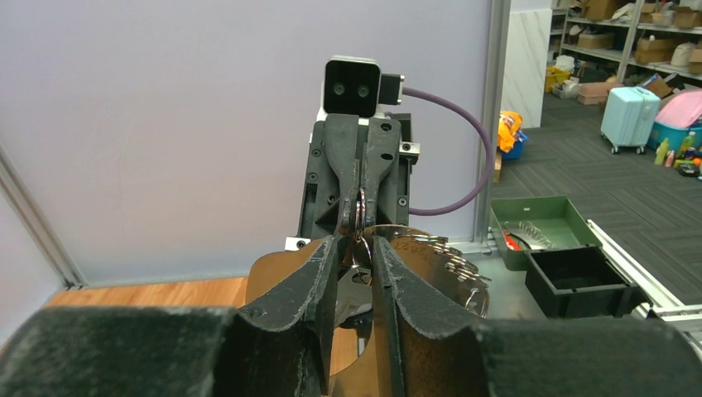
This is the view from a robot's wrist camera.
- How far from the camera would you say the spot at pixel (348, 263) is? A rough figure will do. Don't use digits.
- Six inches
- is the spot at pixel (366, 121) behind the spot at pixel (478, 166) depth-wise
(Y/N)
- N
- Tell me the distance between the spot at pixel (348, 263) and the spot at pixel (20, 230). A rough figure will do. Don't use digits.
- Thirty-nine inches
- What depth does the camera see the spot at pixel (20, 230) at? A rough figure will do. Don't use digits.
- Thirty-one inches
